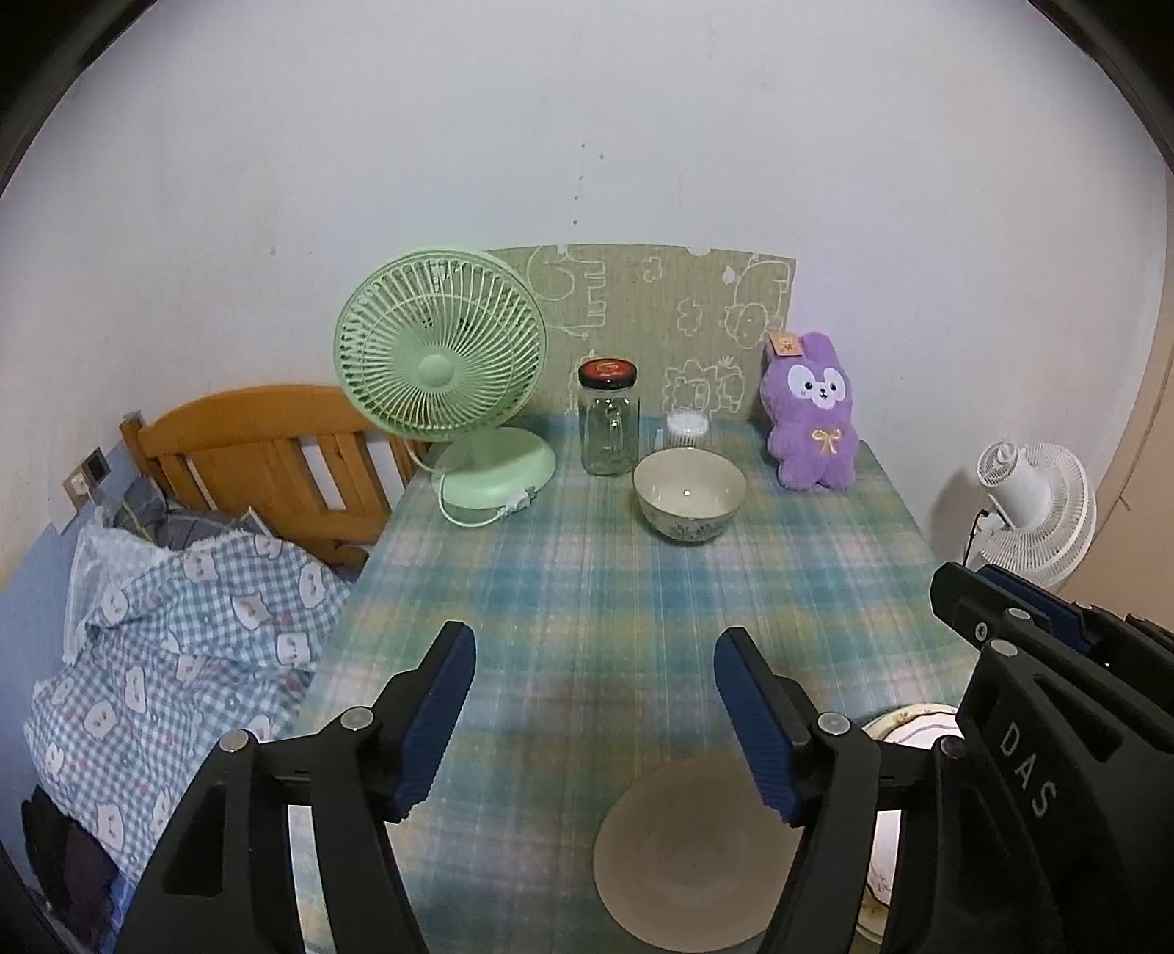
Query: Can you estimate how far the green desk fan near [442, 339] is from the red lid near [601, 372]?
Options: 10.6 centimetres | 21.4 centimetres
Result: 21.4 centimetres
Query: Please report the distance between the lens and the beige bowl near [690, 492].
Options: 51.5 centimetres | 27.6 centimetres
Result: 51.5 centimetres
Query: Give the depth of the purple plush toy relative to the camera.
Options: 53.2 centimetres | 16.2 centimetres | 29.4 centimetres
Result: 53.2 centimetres
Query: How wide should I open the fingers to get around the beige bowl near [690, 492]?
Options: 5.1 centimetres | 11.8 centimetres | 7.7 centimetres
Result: 11.8 centimetres
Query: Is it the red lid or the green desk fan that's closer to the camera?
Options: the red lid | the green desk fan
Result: the green desk fan
